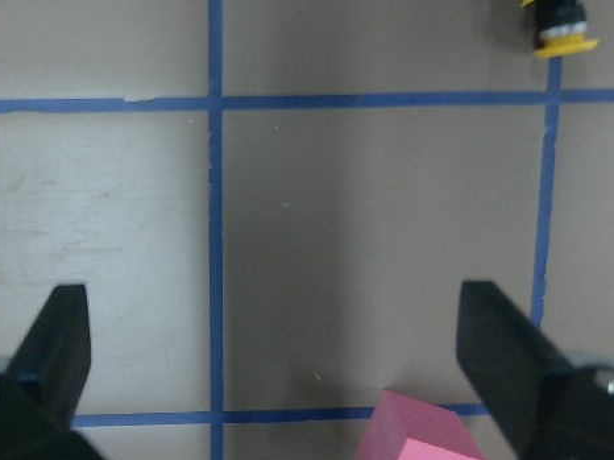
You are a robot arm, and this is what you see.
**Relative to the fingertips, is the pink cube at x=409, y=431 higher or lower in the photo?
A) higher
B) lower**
B

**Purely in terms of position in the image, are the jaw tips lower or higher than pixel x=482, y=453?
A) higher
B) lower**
A

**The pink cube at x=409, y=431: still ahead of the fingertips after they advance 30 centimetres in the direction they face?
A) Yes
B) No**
B

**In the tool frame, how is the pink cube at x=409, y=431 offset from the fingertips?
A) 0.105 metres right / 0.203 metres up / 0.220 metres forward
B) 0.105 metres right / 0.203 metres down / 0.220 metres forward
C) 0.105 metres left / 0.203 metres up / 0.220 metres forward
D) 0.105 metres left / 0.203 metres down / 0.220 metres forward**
B

